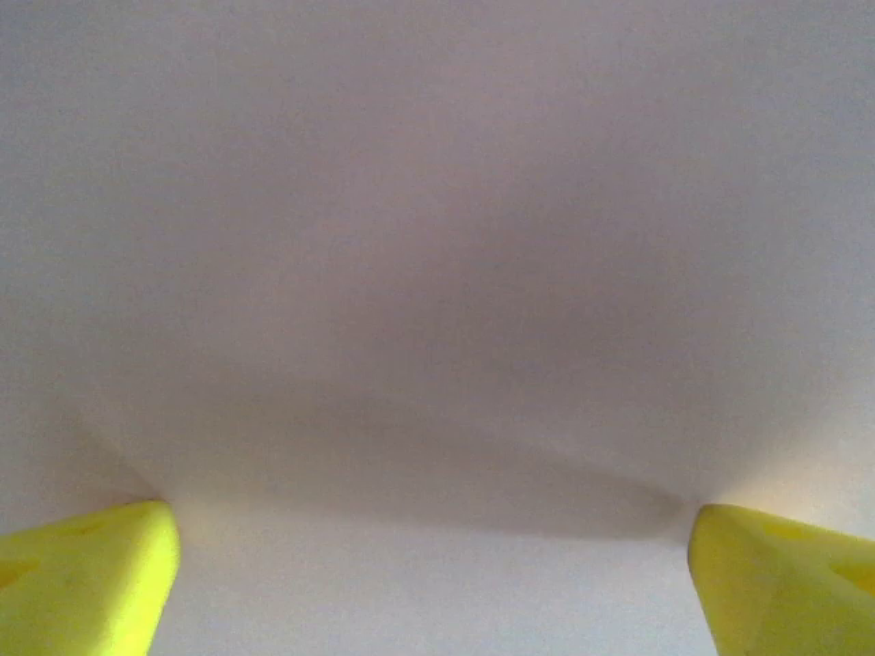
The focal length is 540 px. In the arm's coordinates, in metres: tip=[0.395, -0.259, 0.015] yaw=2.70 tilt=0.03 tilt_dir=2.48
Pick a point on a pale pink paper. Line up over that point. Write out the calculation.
Pale pink paper: at (438, 246)
Where the gripper would land: (433, 528)
Offset right in the picture ≈ 0.001 m
Offset up in the picture ≈ 0.052 m
Picture right, in the arm's axes = (cos(yaw), sin(yaw)) = (cos(2.70), sin(2.70)) = (-0.904, 0.427)
Picture up, in the arm's axes = (-sin(yaw), cos(yaw)) = (-0.427, -0.904)
Move = offset right · picture right + offset up · picture up = 0.001 · (-0.904, 0.427) + 0.052 · (-0.427, -0.904) = (-0.023, -0.047) m
Target = tip + move = (0.395, -0.259) + (-0.023, -0.047) = (0.372, -0.306) m
Distance to move = √((-0.023)² + (-0.047)²) = 0.052 m
Lined up to begin with (within 0.02 m)? 0.052 ≥ 0.02, so no
